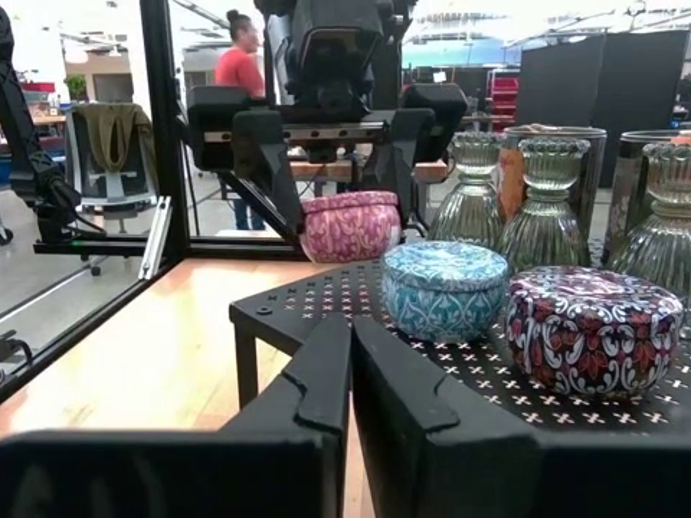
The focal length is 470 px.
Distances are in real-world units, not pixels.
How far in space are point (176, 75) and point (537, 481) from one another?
770mm

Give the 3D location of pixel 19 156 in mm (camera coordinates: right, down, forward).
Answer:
(-555, -175, 741)

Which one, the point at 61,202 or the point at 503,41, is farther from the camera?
the point at 503,41

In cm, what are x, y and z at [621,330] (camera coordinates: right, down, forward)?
(9.5, 2.5, 16.7)

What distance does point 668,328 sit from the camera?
16.8cm

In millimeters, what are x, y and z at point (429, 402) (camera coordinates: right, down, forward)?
(12, 20, 67)

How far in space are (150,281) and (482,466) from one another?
0.708m

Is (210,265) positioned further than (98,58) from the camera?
No

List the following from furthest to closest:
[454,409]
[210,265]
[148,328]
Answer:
1. [210,265]
2. [148,328]
3. [454,409]

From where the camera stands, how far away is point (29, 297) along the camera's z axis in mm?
2476

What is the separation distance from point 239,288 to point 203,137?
38.4 cm

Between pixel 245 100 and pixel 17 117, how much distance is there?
0.663 metres

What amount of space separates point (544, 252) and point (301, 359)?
0.786 feet

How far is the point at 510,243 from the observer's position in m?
0.294

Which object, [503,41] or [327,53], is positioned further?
[503,41]

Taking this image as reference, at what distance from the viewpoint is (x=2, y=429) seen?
358 millimetres

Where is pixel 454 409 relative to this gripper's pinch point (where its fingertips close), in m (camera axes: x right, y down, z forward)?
(0.013, 0.002, -0.045)

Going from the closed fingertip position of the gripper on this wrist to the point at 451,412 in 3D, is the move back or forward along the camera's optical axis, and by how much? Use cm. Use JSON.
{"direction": "back", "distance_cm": 4.6}

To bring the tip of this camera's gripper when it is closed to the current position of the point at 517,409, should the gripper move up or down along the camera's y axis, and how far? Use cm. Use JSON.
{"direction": "down", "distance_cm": 3.7}

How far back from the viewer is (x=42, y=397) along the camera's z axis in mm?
402

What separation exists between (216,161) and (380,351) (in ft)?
0.880

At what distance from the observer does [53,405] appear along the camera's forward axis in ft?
1.285

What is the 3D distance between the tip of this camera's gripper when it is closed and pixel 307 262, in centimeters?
66.4

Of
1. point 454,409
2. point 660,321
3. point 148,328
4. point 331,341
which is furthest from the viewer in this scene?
point 148,328

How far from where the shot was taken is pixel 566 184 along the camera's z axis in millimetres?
287

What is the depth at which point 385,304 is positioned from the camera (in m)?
0.245

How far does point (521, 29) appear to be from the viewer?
349.3cm
